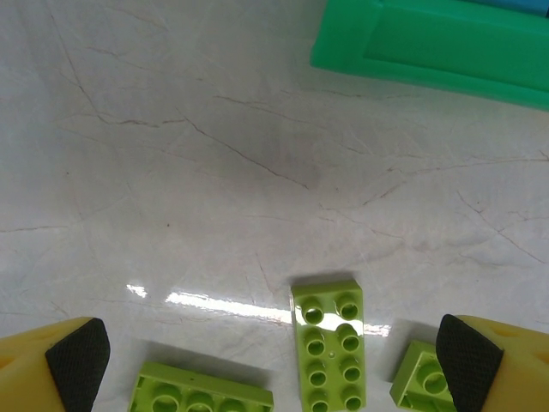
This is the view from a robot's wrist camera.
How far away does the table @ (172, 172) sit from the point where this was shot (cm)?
Around 14.6 cm.

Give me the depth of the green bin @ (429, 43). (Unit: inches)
Around 4.1 in.

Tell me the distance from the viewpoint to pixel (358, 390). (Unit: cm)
Somewhere near 16.0 cm.

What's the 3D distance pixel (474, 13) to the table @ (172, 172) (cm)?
Around 12.1 cm.

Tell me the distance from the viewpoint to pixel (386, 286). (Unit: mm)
Estimated at 163 mm.

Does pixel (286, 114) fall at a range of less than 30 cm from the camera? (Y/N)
Y

